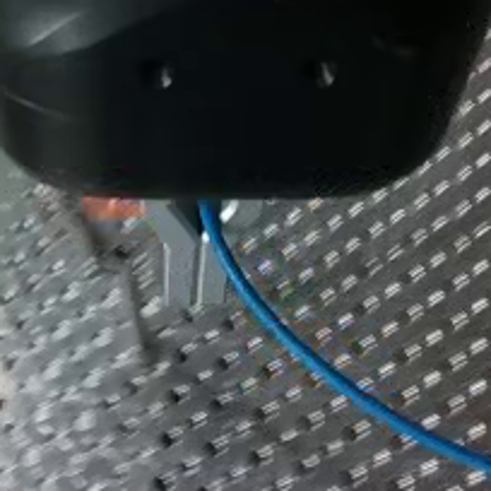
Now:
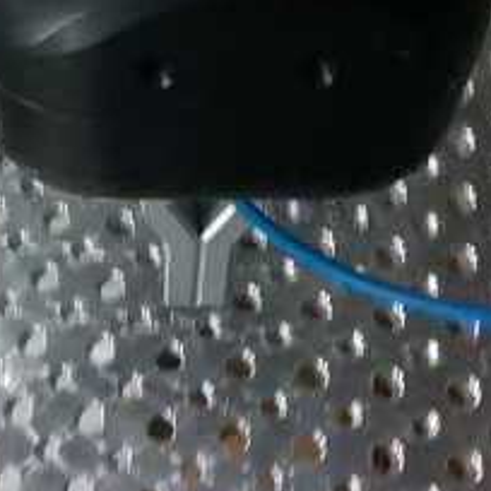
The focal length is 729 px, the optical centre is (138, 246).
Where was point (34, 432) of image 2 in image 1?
out of view
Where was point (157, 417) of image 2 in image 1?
out of view
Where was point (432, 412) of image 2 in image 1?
out of view
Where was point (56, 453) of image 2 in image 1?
out of view
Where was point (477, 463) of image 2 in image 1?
out of view
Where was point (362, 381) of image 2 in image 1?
out of view
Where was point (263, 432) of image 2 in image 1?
out of view
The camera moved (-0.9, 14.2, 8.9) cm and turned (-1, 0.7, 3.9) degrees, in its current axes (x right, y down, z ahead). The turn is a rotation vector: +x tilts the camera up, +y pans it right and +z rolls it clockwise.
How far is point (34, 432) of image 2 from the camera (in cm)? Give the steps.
Match in image 1: out of view, so can't triangulate
Estimated depth ≈ 20.6 cm
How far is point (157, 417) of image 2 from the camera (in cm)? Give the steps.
Match in image 1: out of view, so can't triangulate
Estimated depth ≈ 20.5 cm
